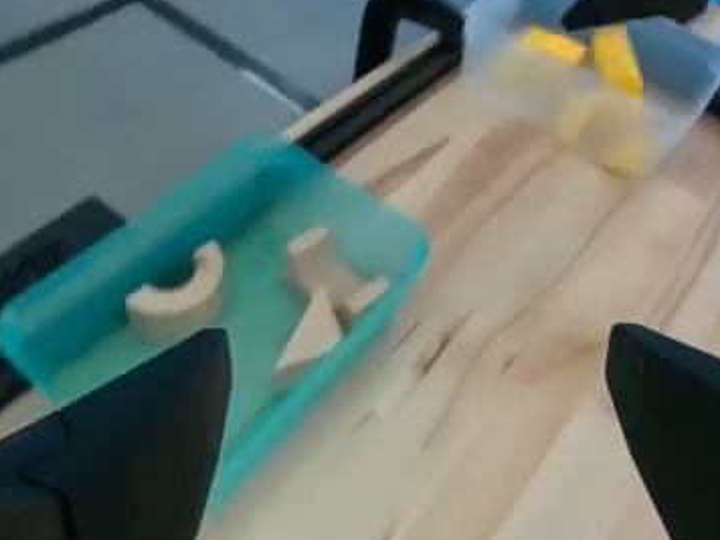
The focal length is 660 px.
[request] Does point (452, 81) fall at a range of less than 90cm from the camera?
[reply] yes
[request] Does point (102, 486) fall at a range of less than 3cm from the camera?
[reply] no
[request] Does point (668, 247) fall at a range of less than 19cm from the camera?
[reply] no
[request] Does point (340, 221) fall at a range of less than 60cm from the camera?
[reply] yes
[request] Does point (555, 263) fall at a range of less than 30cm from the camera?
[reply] no
